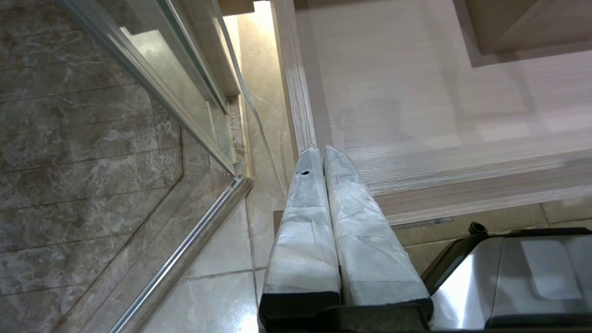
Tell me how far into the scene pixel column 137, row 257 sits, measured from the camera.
48.4 cm
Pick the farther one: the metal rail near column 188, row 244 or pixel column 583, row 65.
the metal rail near column 188, row 244
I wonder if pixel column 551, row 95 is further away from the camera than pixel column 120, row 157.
no
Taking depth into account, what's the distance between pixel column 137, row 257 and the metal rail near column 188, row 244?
8.4 cm
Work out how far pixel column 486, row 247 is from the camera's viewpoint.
31.4 cm
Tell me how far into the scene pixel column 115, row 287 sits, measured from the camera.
47.2 cm
